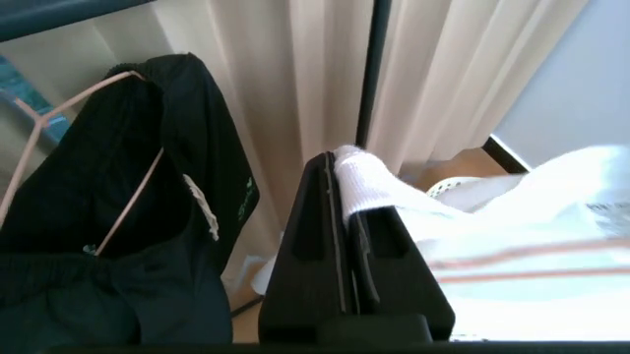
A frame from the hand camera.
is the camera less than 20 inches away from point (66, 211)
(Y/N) Y.
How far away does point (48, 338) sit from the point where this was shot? Approximately 10.6 inches.
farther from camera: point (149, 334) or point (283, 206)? Point (283, 206).
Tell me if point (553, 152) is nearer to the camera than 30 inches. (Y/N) N.
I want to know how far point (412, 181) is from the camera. Approximately 57.2 inches.
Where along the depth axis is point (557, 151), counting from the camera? Approximately 47.8 inches.
